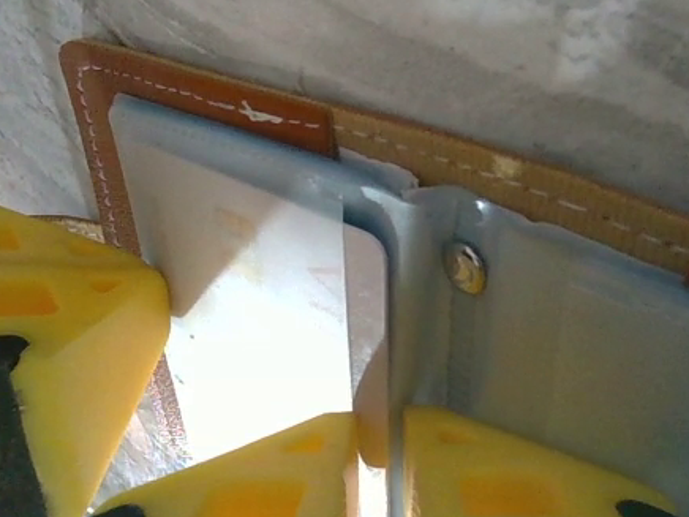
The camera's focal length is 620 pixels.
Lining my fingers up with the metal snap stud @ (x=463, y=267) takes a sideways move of 0.010 metres right.
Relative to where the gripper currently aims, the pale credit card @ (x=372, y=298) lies 0.001 metres left and 0.028 metres up.
